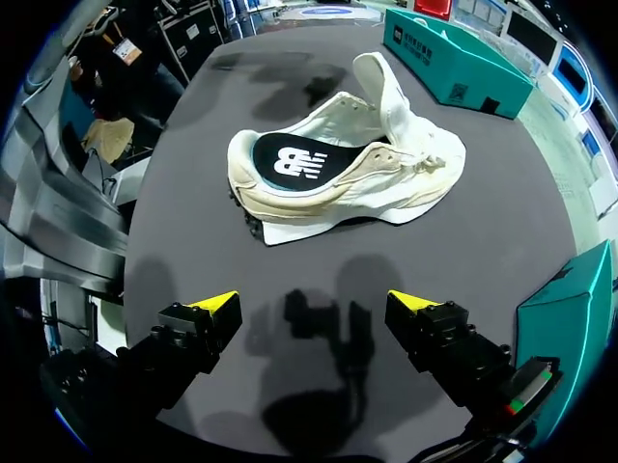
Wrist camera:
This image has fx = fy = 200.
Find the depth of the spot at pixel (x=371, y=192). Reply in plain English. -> The spot at pixel (x=371, y=192) sits about 17.4 cm away.
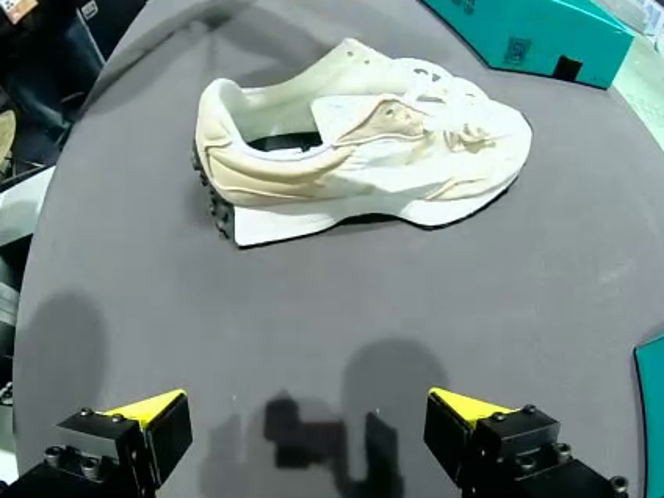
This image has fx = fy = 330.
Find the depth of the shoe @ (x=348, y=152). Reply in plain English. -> The shoe @ (x=348, y=152) sits about 19.4 cm away.
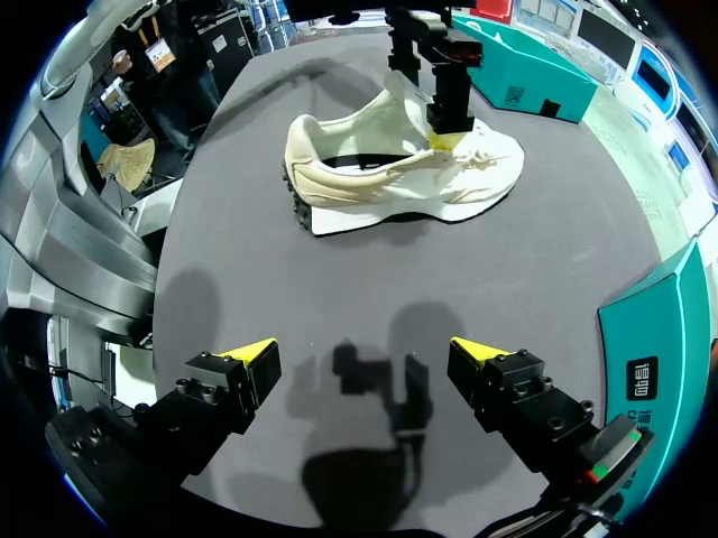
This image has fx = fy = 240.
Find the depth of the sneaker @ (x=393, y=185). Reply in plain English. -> The sneaker @ (x=393, y=185) sits about 20.3 cm away.
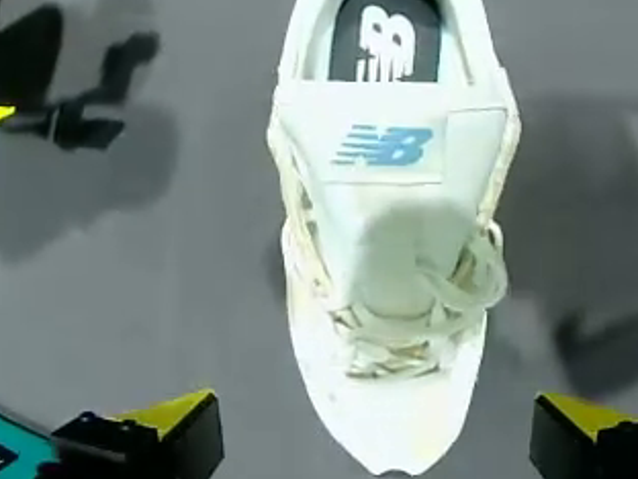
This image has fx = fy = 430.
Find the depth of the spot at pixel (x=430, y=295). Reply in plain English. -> The spot at pixel (x=430, y=295) sits about 16.0 cm away.
